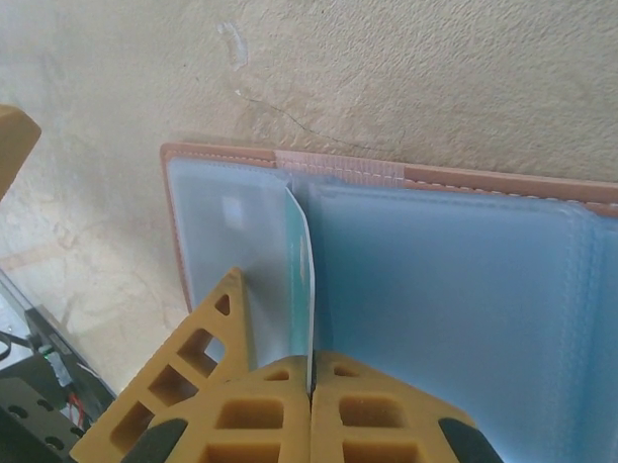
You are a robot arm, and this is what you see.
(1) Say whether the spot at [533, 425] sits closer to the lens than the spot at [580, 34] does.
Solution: no
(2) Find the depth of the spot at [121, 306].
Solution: 0.253 m
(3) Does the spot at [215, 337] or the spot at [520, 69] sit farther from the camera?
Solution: the spot at [215, 337]
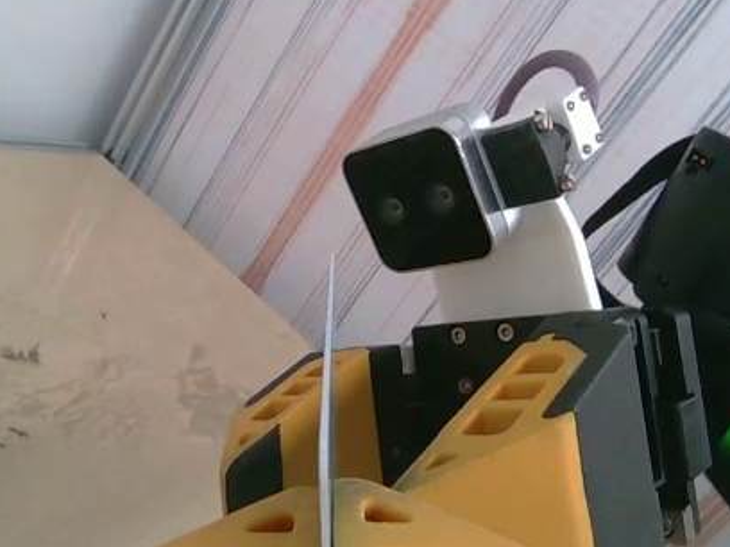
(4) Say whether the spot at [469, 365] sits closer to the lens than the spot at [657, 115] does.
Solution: yes
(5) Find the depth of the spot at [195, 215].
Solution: 0.875 m
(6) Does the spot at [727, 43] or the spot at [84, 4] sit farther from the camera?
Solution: the spot at [84, 4]
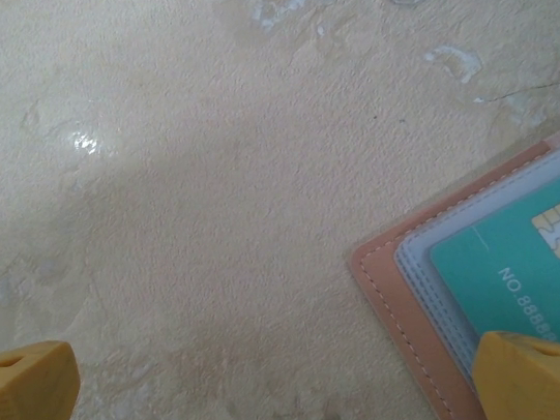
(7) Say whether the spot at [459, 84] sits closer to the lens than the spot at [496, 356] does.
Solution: no
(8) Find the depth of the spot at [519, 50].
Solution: 0.111 m
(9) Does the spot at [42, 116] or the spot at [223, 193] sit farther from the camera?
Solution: the spot at [42, 116]
